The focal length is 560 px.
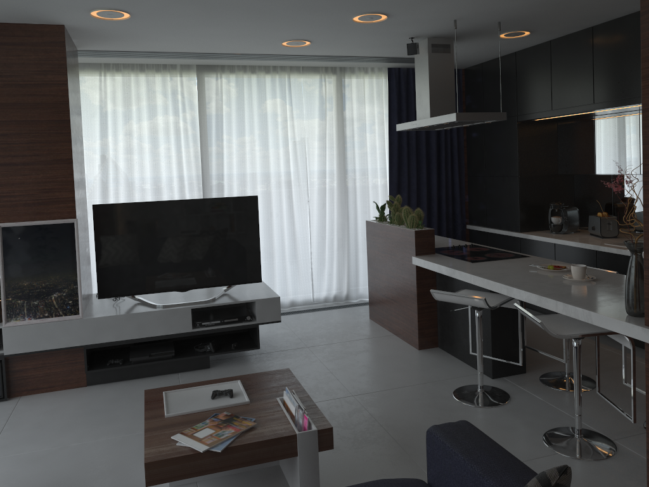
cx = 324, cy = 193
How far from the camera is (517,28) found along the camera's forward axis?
4551mm

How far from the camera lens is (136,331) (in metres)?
4.04

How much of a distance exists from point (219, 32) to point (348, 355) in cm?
270

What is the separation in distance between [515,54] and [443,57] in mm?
1147

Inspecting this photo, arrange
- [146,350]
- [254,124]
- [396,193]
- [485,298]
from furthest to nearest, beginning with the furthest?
[396,193], [254,124], [146,350], [485,298]

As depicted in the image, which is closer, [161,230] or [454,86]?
[161,230]

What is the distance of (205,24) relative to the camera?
4.02 metres

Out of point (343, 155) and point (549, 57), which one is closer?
point (549, 57)

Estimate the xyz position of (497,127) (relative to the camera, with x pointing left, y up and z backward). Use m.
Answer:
(-1.81, 0.69, -5.84)

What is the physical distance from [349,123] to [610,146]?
2.56 m

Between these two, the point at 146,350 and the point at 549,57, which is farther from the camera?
the point at 549,57

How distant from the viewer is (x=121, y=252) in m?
4.18

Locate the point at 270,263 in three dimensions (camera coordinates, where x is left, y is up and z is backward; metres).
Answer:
(0.56, -0.73, -5.86)

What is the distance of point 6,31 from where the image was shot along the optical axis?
12.4 feet

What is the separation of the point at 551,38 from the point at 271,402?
156 inches

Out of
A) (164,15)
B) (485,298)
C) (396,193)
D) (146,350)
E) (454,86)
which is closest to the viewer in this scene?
(485,298)

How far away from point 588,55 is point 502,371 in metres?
2.65

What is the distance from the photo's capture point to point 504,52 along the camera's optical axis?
553cm

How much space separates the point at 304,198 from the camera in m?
5.98

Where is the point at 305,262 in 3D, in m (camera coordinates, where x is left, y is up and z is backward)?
(0.21, -0.74, -6.01)

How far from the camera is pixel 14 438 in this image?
325cm

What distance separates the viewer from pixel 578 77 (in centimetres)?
473

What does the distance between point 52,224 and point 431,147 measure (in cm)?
403
